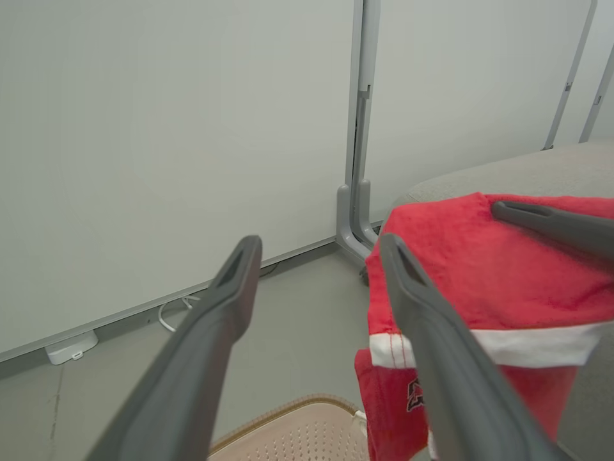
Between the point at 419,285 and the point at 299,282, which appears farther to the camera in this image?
the point at 299,282

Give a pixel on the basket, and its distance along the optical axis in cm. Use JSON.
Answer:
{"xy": [299, 433], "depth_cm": 46.5}

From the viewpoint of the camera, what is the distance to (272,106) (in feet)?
2.238

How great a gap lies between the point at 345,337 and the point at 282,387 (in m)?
0.182

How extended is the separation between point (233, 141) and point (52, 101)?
0.991 feet

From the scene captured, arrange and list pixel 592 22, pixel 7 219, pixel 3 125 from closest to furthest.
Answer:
pixel 3 125, pixel 7 219, pixel 592 22

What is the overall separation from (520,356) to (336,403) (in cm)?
36.6

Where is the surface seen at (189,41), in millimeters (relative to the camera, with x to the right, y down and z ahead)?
(-209, -336, 554)

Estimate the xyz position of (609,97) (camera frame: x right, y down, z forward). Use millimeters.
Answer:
(1204, -531, 1096)

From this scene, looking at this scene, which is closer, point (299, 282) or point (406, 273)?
point (406, 273)

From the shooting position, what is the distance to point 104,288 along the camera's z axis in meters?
0.676

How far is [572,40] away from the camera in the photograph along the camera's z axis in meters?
1.115

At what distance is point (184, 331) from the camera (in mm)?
73

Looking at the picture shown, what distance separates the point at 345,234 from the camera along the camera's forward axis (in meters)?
0.959

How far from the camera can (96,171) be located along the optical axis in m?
0.575

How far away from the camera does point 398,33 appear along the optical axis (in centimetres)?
75.2

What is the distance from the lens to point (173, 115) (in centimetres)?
59.5

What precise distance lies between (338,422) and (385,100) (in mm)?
755
